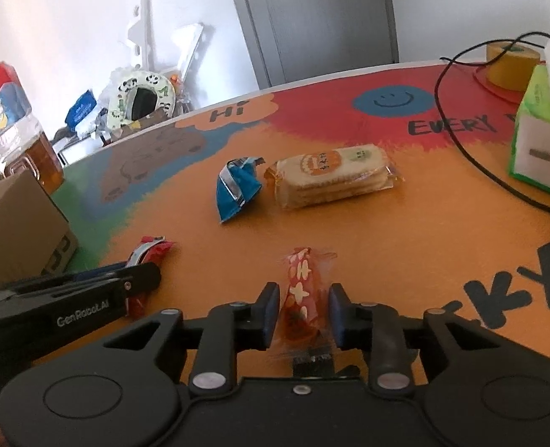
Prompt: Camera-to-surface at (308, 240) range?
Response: 206 millimeters.

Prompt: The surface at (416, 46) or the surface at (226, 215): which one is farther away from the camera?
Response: The surface at (416, 46).

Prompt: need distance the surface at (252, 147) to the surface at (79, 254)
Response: 212 millimeters.

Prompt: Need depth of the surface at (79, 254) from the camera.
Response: 272 millimeters.

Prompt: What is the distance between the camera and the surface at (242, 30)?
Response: 1518 millimeters.

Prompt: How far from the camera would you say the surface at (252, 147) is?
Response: 318 millimeters.

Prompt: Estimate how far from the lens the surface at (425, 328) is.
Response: 81 millimeters.

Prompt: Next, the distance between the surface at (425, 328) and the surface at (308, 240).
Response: 128 millimeters.

